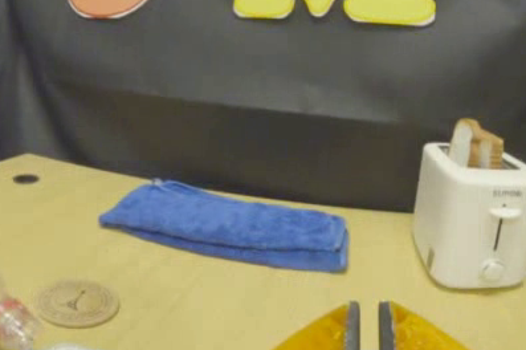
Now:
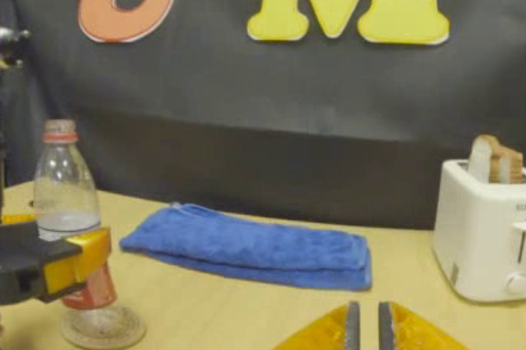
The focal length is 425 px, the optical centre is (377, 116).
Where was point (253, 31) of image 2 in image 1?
[239, 8]
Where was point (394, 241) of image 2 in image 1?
[372, 223]
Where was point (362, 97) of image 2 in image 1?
[345, 77]
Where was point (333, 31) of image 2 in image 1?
[318, 10]
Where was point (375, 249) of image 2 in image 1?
[353, 231]
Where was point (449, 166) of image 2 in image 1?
[430, 149]
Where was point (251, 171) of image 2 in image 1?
[232, 150]
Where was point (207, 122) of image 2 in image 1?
[190, 100]
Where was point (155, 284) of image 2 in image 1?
[131, 261]
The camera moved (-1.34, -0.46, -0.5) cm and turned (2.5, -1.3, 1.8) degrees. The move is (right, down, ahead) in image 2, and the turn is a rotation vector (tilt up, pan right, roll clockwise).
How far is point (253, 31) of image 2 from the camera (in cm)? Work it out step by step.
Match in image 1: (239, 8)
Lens distortion: too large to triangulate
Depth by eye ≈ 71.0 cm
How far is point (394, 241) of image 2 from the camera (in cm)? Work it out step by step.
Match in image 1: (372, 223)
Lens distortion: too large to triangulate
Depth by eye ≈ 64.3 cm
